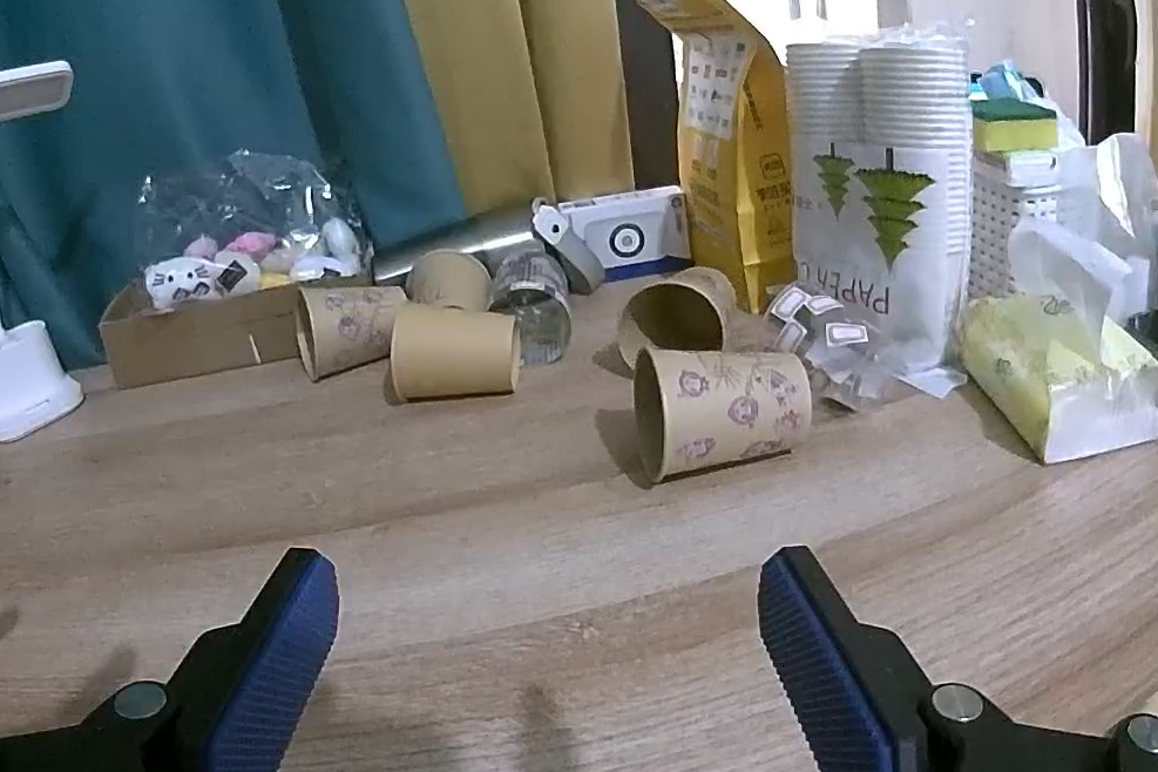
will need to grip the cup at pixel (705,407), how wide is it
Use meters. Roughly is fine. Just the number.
0.06
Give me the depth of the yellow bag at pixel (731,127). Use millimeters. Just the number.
516
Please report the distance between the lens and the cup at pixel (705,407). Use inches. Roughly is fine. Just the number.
14
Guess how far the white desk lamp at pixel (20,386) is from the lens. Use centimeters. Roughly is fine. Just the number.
54
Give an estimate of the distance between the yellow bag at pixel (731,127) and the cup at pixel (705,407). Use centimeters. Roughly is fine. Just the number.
27
